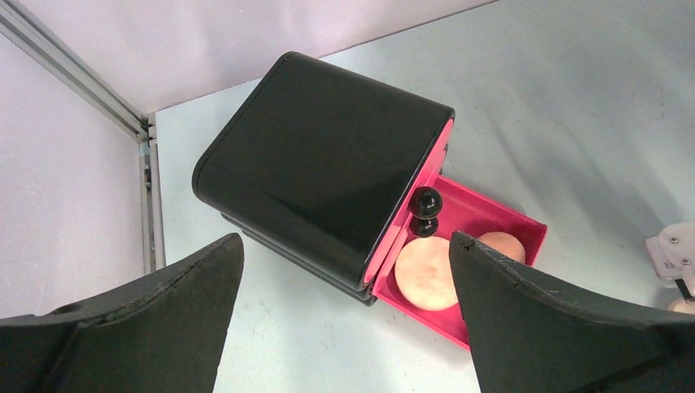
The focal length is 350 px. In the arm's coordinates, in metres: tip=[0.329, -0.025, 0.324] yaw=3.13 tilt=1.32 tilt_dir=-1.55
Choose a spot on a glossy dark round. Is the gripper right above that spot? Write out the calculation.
Glossy dark round: at (425, 201)
Where the gripper would land: (385, 320)
Error right in the image ≈ 0.049 m
Error up in the image ≈ 0.085 m
Image right, in the arm's axes = (cos(yaw), sin(yaw)) = (cos(3.13), sin(3.13)) = (-1.000, 0.012)
Image up, in the arm's axes = (-sin(yaw), cos(yaw)) = (-0.012, -1.000)
Move = error right × image right + error up × image up = 0.049 × (-1.000, 0.012) + 0.085 × (-0.012, -1.000) = (-0.050, -0.084) m
Target = tip + move = (0.329, -0.025) + (-0.050, -0.084) = (0.279, -0.109) m
Distance to move = √((-0.050)² + (-0.084)²) = 0.098 m
Lined up (within 0.02 m)? 0.098 ≥ 0.02, so no
